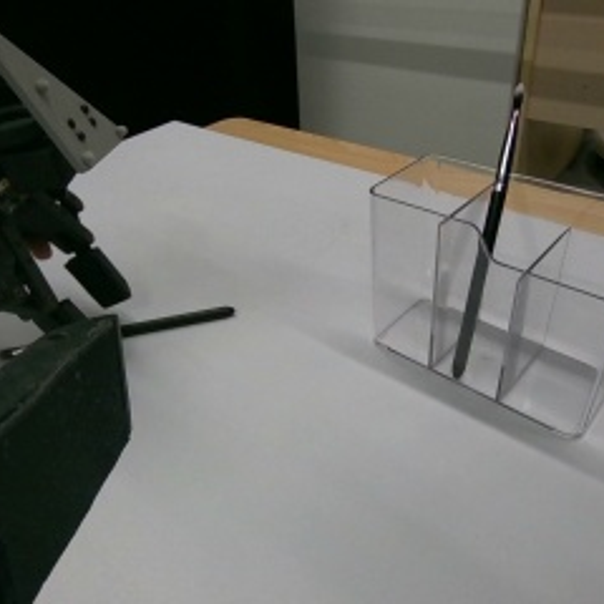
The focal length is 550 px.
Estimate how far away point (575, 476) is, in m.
0.249
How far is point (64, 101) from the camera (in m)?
0.272
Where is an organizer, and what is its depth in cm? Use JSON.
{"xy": [570, 260], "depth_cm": 27.7}
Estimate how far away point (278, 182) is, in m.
0.533
